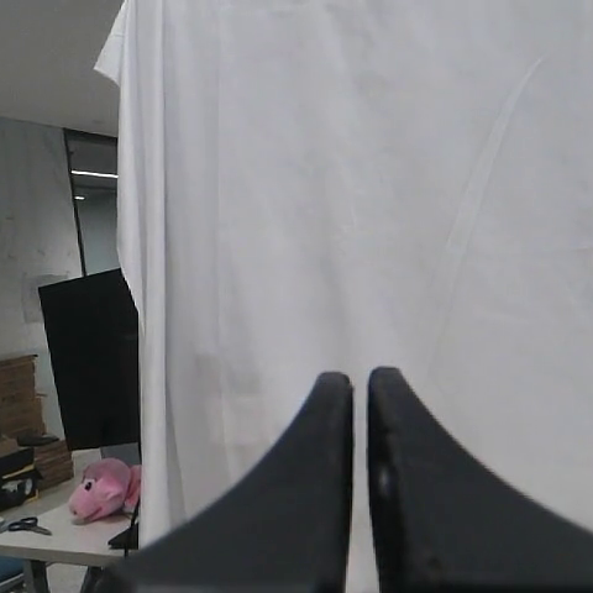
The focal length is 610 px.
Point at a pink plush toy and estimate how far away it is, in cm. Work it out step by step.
Position in the image: (109, 488)
Opposite edges: (105, 460), (105, 517)
Span in the image = 517 - 460 = 57 px
Physical span ≈ 11.8 cm
Depth = focal length × physical span / span in the image = 610 × 11.8 / 57 = 126.3 cm
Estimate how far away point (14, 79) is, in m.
4.022
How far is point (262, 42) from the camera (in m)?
0.848
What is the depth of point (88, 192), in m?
4.840
